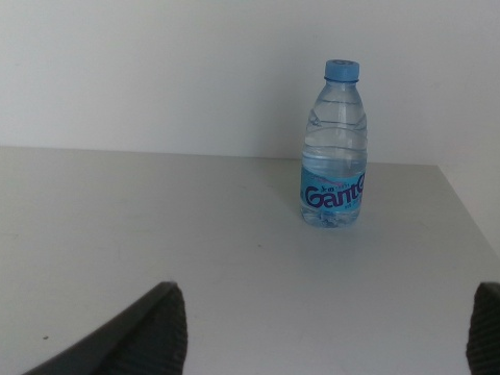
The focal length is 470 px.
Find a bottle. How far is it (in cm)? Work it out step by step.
Location: (334, 140)
Edge pixels: (330, 227), (339, 61)
Span in pixels = sqrt((339 - 330)^2 + (227 - 61)^2) = 166 px
Real span: about 17.0 cm
Depth = focal length * real span / span in pixels = 470 * 17.0 / 166 = 48.1 cm
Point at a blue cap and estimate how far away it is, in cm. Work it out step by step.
Location: (342, 69)
Edge pixels: (325, 70), (358, 70)
Span in pixels = 358 - 325 = 33 px
Real span: about 3.3 cm
Depth = focal length * real span / span in pixels = 470 * 3.3 / 33 = 47.0 cm
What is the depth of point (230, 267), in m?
0.433
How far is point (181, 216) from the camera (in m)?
0.506
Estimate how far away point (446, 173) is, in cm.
69.4
